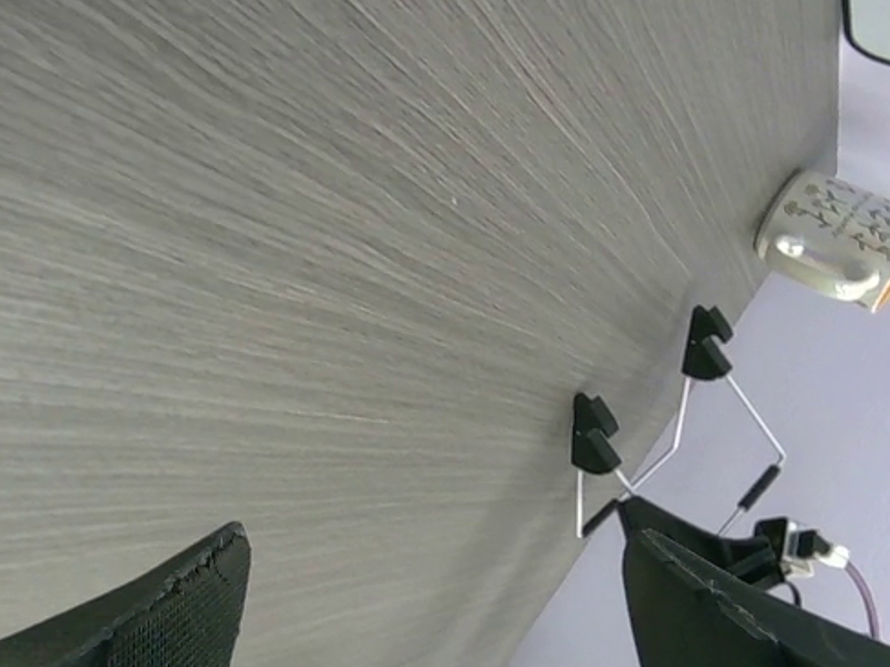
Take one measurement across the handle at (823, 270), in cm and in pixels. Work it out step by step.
True span ≈ 9.0 cm
Opposite edges: (769, 249), (872, 289)
Apparent span = √((872 − 769)² + (289 − 249)²) = 110 px
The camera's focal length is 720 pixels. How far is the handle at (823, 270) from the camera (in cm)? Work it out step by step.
Depth = focal length × true span ÷ apparent span = 720 × 9.0 ÷ 110 = 58.9 cm
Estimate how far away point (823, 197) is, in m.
0.611
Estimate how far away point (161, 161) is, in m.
0.190
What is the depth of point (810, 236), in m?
0.611
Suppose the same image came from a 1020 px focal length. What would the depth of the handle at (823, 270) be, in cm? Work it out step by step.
Depth = focal length × true span ÷ apparent span = 1020 × 9.0 ÷ 110 = 83.5 cm
